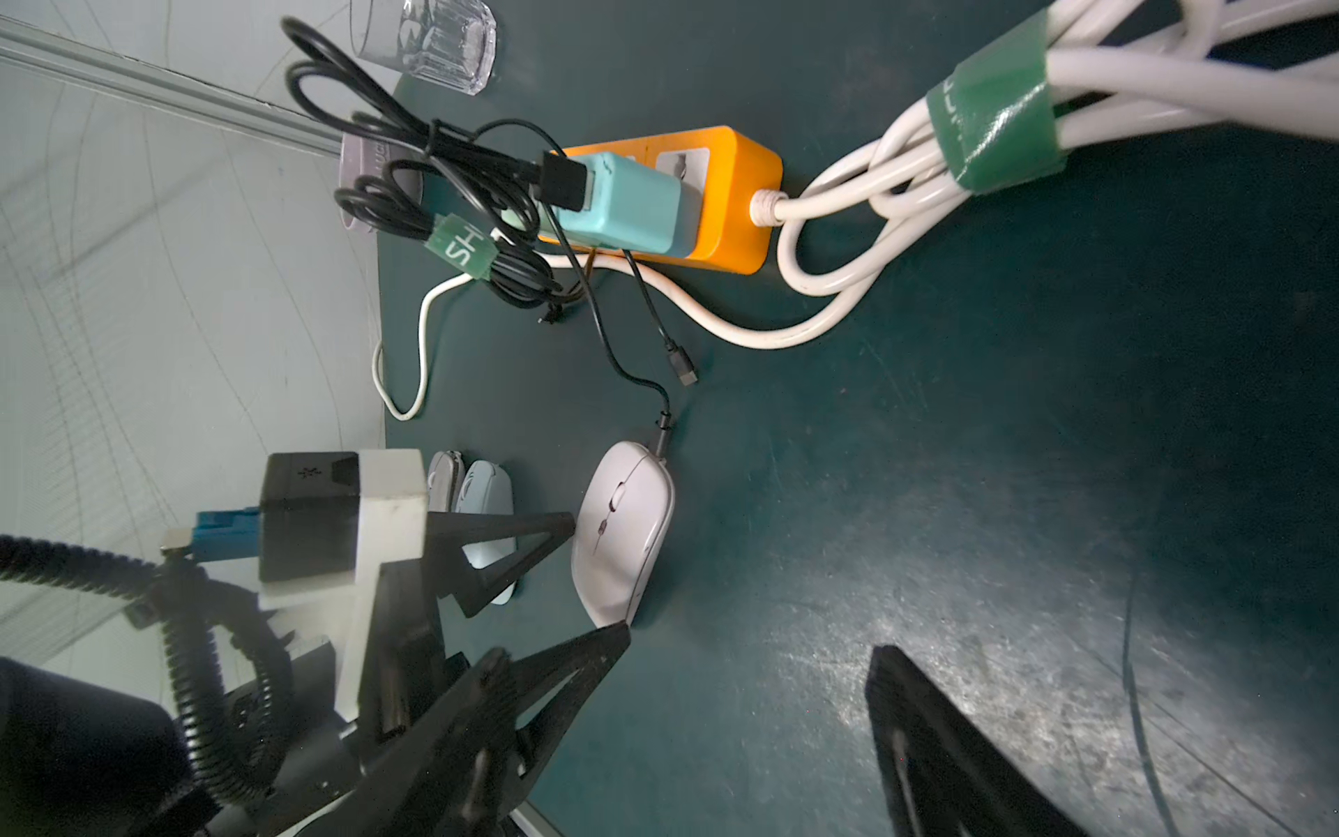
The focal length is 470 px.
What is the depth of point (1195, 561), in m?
0.12
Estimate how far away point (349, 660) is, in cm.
18.0
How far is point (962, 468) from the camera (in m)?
0.16
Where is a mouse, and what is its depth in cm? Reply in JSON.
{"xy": [625, 515], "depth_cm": 25.5}
